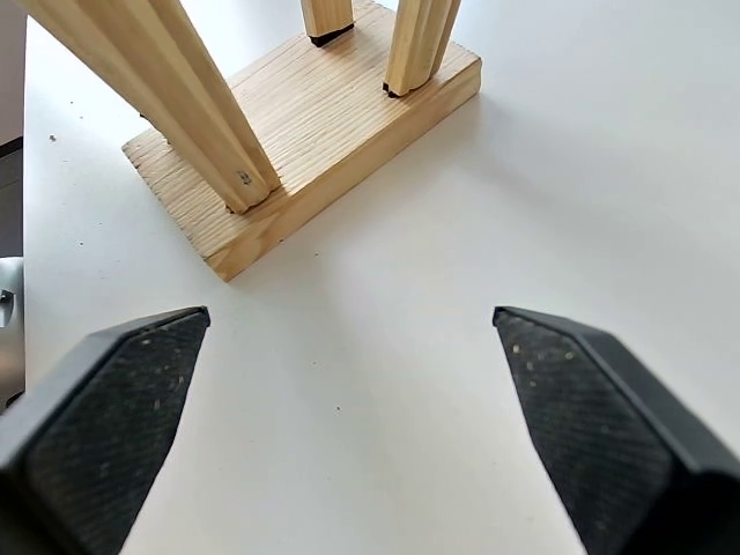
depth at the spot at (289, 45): 26 centimetres
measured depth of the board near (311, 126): 23 centimetres
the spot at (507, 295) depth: 19 centimetres
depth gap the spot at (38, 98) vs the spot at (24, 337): 11 centimetres
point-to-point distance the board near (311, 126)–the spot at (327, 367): 15 centimetres
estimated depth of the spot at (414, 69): 21 centimetres
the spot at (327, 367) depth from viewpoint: 19 centimetres
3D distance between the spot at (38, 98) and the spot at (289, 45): 27 centimetres
